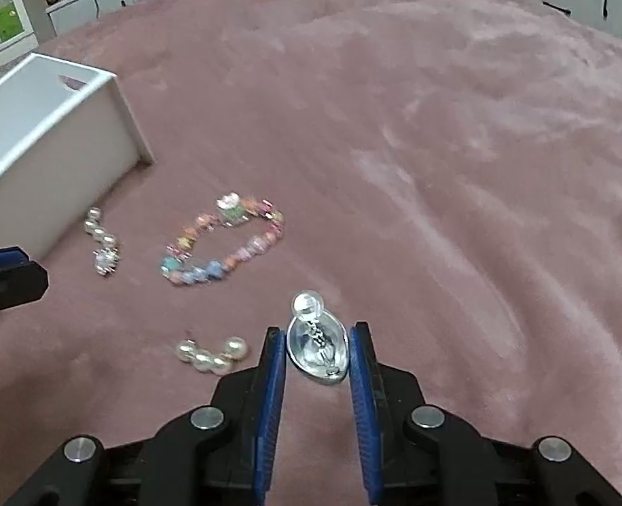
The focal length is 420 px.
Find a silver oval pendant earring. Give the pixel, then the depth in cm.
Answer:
(318,352), 11.7 cm

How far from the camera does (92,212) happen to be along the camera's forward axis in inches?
12.28

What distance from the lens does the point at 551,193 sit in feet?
0.799

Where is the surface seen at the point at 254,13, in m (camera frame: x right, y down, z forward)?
(-0.083, -0.339, 0.519)

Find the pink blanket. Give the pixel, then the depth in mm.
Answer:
[523,187], 253 mm

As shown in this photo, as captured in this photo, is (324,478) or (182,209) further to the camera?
(182,209)

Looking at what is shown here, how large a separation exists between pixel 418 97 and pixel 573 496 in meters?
0.359

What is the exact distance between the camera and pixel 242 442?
7.3 centimetres

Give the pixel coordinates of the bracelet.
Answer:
[221, 248]

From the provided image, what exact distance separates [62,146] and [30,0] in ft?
4.430

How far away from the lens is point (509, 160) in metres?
0.276

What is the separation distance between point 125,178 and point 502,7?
0.552 meters

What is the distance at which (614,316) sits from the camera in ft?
0.578

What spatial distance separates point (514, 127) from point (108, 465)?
341mm

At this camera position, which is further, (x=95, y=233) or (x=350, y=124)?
(x=350, y=124)

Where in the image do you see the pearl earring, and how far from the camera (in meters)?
(208, 360), 0.212 meters

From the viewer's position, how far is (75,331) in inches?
9.78

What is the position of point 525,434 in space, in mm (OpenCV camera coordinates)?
(97, 84, 160)

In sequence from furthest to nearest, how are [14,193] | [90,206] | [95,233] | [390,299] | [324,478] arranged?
[90,206] → [95,233] → [14,193] → [390,299] → [324,478]

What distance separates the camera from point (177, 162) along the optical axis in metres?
0.341

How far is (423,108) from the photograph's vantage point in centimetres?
34.2
